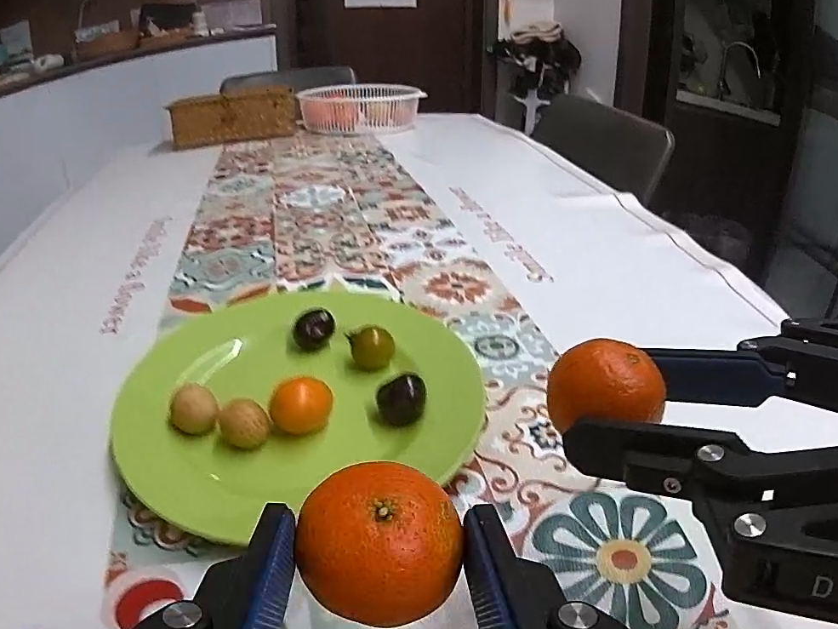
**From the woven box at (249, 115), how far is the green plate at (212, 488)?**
91.2 centimeters

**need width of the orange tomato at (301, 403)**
3.3 centimeters

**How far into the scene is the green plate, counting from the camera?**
25.5 centimeters

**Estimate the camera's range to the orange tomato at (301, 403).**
28.0 centimeters

